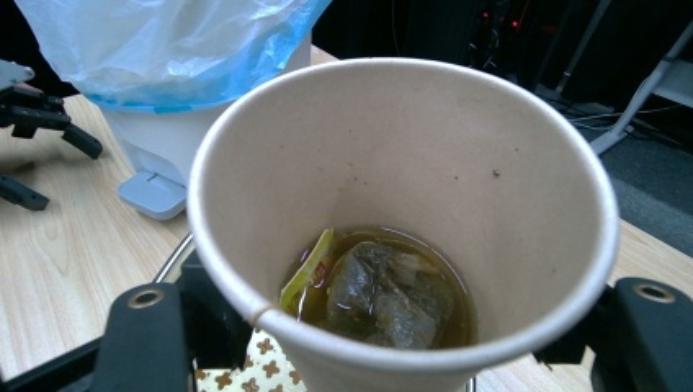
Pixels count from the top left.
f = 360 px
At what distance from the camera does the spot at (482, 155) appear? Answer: 0.10 m
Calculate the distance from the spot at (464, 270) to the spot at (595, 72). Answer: 2.13 m
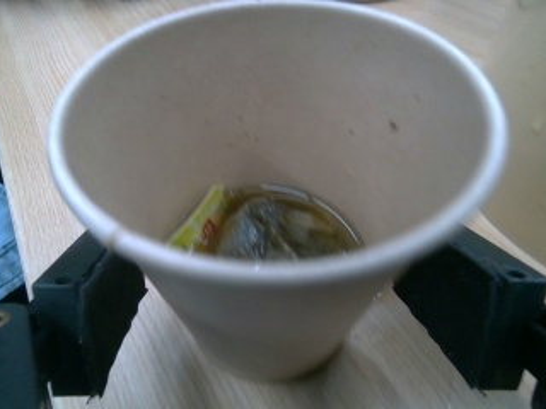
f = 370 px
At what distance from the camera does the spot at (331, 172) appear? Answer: 0.10 m
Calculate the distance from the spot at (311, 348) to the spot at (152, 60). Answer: 0.07 m
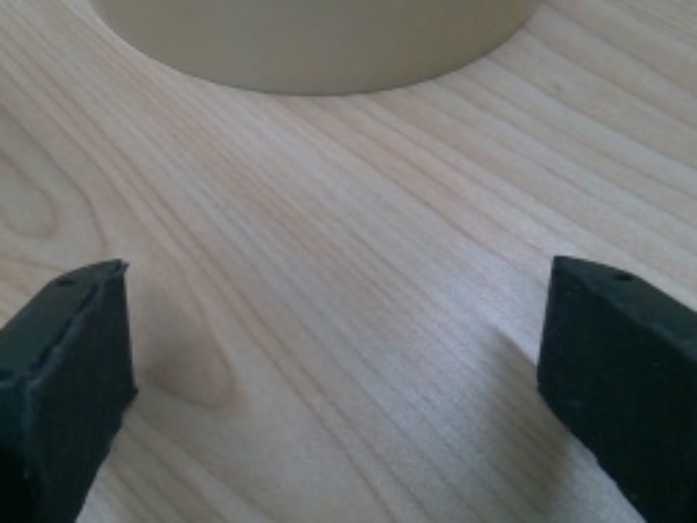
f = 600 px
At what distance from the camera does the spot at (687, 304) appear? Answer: 0.12 m
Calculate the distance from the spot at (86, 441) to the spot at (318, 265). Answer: 0.06 m
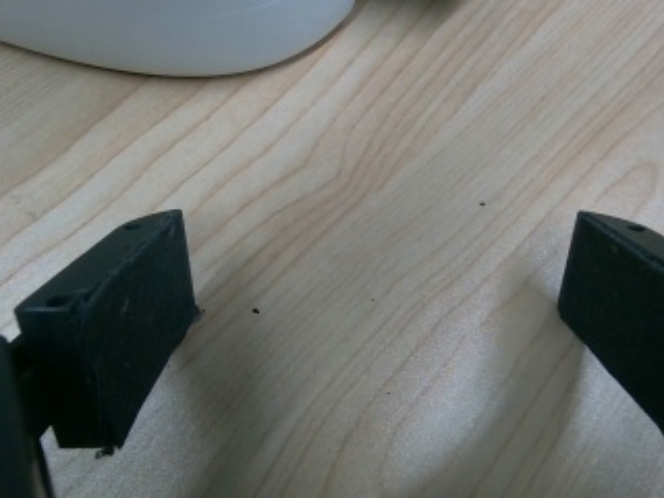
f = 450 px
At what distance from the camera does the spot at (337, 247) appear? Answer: 0.11 m
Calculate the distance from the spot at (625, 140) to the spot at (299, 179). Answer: 0.09 m
